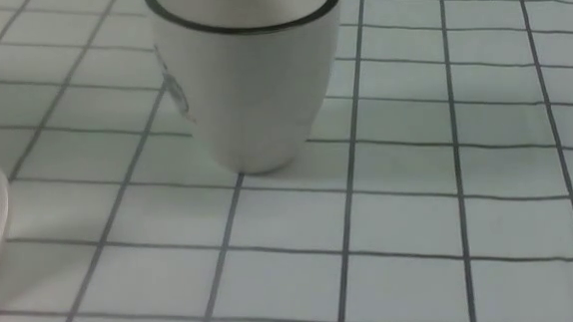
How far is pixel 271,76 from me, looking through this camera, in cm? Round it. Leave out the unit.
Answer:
35
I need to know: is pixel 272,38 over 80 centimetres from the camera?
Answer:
no
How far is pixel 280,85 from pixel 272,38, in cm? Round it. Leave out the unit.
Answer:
2
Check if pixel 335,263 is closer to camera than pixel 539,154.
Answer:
yes
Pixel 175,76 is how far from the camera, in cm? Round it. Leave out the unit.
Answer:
37
